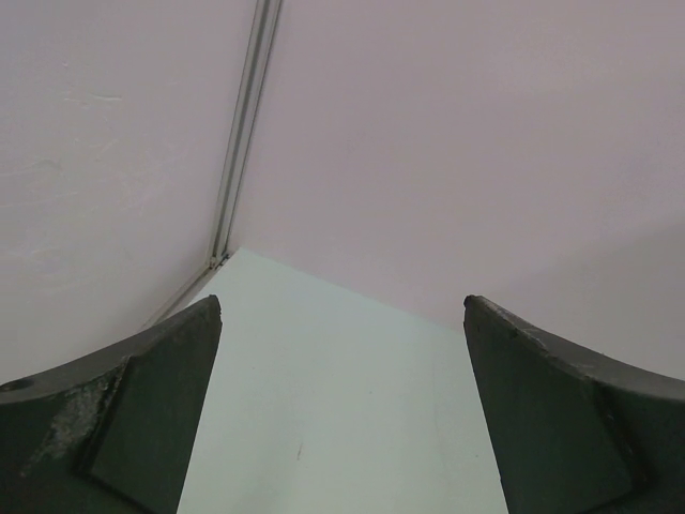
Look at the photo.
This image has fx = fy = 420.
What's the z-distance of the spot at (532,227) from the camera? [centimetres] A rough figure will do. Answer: About 72 cm
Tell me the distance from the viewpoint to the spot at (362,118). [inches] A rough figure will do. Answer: About 27 in
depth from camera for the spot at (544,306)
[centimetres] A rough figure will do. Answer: About 79 cm
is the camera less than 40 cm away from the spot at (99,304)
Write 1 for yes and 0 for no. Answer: 0
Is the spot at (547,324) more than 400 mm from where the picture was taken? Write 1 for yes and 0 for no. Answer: 1
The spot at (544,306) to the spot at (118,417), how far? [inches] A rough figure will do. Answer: About 32 in
